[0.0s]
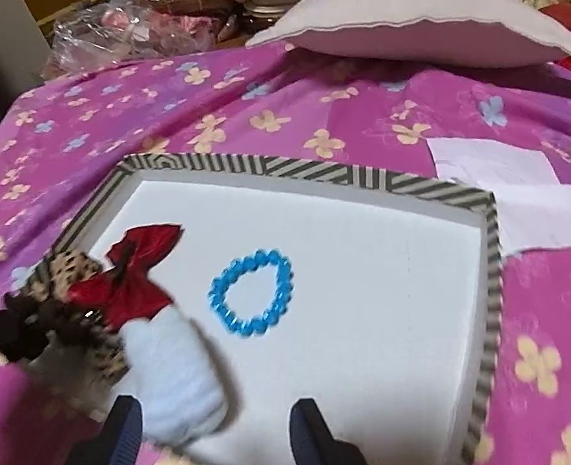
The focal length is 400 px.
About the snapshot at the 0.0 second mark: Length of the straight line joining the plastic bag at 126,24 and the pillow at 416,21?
~718 mm
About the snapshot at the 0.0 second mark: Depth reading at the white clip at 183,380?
~186 mm
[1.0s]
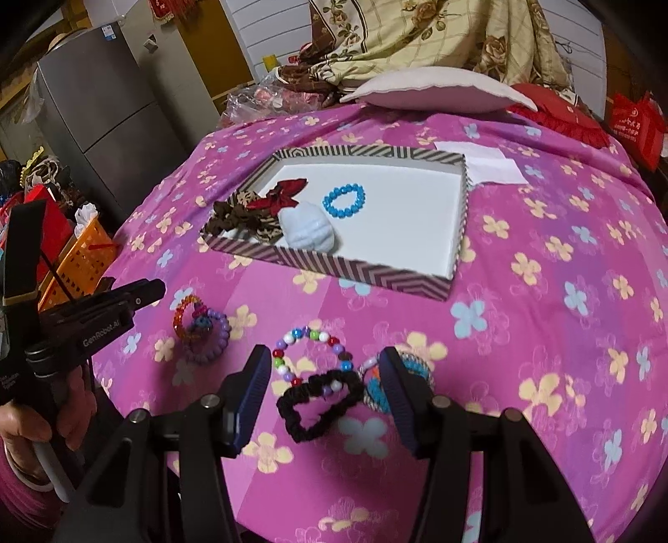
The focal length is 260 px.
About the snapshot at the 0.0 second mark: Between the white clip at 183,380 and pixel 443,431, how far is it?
~146 mm
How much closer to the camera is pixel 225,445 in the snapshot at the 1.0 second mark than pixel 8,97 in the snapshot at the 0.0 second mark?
1320 mm
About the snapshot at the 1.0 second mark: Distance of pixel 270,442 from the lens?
~184 mm
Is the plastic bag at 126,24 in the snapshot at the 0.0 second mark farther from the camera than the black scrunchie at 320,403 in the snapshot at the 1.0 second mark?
yes
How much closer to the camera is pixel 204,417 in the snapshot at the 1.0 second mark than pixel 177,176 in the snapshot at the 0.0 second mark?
302 mm
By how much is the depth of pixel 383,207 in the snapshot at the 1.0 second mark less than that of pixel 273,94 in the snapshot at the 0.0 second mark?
136 mm
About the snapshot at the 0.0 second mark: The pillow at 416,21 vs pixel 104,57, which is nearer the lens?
the pillow at 416,21
